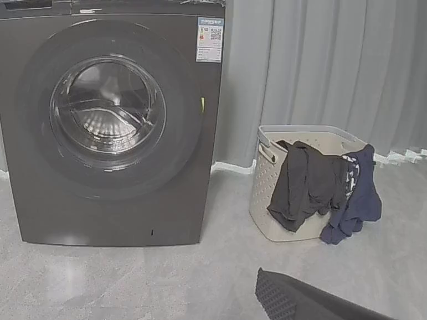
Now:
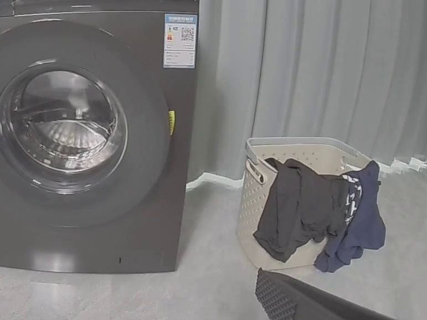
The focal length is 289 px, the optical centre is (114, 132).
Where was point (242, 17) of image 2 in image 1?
[251, 19]
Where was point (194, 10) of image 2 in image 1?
[221, 15]
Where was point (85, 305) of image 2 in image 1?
[122, 273]
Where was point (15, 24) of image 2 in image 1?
[72, 22]
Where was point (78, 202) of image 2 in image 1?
[119, 181]
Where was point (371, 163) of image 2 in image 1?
[368, 146]
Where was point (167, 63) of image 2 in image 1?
[199, 58]
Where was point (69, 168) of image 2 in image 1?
[111, 150]
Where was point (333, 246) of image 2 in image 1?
[336, 218]
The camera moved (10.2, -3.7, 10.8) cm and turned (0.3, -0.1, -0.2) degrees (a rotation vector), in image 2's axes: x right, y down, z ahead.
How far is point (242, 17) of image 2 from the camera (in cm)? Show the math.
Match in image 1: (251, 19)
Lens distortion: too large to triangulate
Depth: about 106.0 cm
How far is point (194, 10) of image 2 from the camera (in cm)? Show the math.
Match in image 1: (221, 15)
Lens distortion: too large to triangulate
Depth: about 54.1 cm
